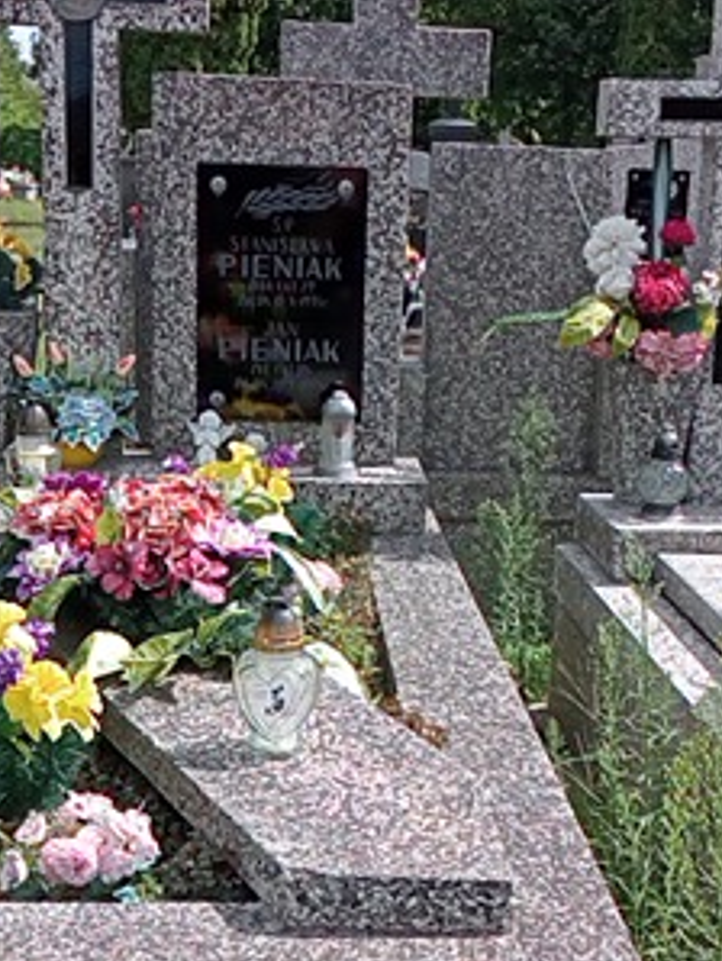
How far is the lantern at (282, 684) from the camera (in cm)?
193.1
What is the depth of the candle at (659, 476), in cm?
356.8
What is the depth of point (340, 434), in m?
3.457
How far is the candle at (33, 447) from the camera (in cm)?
338.6
